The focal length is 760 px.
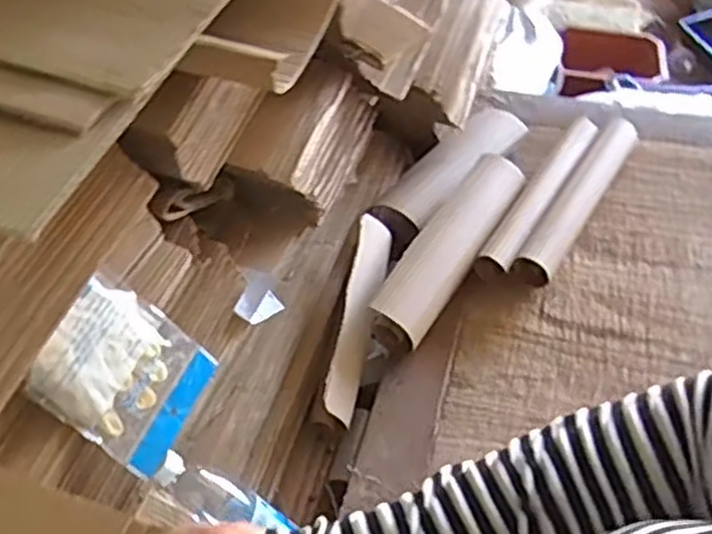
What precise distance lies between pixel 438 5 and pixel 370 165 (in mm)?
276

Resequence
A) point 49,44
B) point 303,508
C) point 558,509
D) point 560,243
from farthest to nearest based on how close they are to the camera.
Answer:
point 560,243, point 303,508, point 49,44, point 558,509

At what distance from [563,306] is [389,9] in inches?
18.54

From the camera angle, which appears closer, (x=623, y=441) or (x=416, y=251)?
(x=623, y=441)

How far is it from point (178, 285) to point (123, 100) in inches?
10.06

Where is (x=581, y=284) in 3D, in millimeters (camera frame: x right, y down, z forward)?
(324, 25, 1097)

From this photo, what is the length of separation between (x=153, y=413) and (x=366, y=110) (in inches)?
20.73

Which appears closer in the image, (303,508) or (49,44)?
(49,44)

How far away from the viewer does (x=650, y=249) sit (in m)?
1.136

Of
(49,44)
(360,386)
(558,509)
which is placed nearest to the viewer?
(558,509)

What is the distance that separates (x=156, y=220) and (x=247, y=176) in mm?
165

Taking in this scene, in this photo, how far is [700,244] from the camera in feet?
3.752

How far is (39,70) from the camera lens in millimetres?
663

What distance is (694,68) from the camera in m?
2.565

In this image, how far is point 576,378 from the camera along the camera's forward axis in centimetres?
98.8

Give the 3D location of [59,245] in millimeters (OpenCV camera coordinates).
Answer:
(-261, -19, 665)

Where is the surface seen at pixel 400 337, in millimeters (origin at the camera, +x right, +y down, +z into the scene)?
(58, 93, 997)

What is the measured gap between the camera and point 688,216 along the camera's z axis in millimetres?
1187

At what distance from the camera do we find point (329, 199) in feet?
3.416

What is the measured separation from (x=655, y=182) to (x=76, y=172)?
96.5 cm

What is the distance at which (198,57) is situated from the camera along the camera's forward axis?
30.05 inches

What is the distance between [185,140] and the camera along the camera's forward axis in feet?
2.635

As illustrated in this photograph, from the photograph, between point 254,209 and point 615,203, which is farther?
point 615,203
